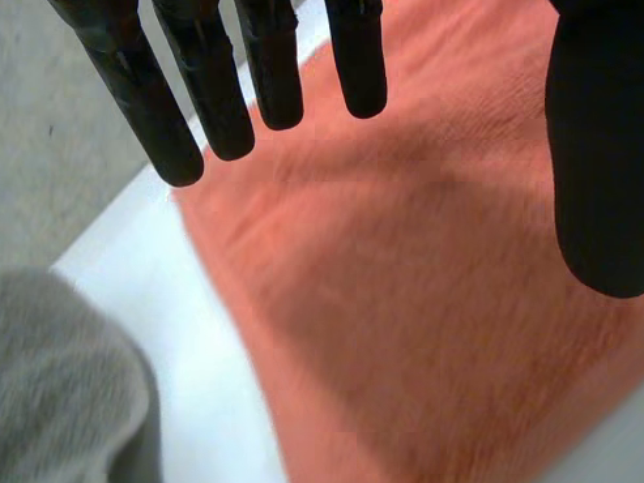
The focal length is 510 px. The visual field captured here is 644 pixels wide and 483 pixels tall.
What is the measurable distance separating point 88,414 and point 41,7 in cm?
52.0

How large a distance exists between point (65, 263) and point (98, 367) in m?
0.40

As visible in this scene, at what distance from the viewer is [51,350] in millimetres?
237

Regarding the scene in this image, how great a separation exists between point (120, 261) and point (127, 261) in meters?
0.01

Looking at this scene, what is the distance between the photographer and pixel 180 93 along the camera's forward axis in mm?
647

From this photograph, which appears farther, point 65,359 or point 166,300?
point 166,300

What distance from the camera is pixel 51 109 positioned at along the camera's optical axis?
59.4 centimetres

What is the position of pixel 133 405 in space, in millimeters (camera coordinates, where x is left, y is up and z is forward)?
(80, -70, 222)

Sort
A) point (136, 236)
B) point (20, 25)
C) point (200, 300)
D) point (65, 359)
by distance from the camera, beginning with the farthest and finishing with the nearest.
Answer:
1. point (20, 25)
2. point (136, 236)
3. point (200, 300)
4. point (65, 359)

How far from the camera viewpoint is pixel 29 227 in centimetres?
61.1

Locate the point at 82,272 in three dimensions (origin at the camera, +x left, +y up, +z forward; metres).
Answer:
(0.226, -0.029, 0.501)

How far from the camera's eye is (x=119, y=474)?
20.6 cm

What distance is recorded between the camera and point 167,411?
0.23m

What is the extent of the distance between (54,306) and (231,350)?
0.335 ft

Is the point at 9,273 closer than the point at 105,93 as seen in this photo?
Yes

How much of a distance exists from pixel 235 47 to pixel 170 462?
22.75 inches

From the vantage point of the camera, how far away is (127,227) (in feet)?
1.62

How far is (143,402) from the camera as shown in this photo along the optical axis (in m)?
0.22

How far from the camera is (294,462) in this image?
0.16 metres

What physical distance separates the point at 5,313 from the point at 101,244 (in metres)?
0.29

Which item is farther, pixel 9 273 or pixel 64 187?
pixel 64 187

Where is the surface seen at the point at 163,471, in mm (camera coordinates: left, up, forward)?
(60, -88, 199)

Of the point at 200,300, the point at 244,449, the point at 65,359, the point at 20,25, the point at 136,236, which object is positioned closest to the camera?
the point at 244,449
